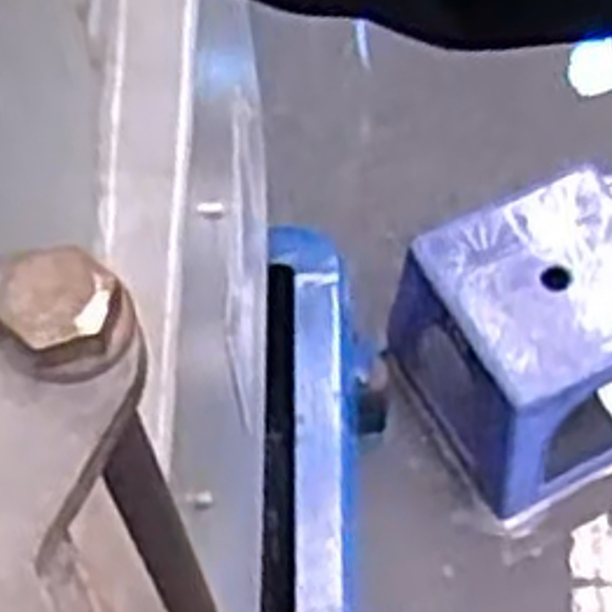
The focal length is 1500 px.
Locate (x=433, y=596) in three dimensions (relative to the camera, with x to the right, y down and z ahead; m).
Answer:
(0.127, 0.293, 1.493)

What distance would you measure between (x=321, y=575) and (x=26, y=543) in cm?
87.8

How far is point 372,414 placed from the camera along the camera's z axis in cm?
157.6

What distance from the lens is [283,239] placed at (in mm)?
1381

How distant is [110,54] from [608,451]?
93.6 cm

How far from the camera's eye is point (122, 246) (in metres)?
0.710

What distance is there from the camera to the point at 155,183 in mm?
730

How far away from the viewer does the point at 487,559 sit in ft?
5.013

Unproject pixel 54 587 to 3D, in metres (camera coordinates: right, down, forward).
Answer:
(-0.052, 0.059, 0.316)

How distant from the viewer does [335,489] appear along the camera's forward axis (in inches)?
48.82

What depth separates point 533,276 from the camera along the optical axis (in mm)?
1465

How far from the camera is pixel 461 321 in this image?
143.6 cm

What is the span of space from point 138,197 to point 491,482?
86.3 centimetres

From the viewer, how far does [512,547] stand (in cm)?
154.2

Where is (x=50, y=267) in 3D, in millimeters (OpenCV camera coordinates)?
(-55, -8, 335)

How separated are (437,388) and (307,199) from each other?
25.0 cm
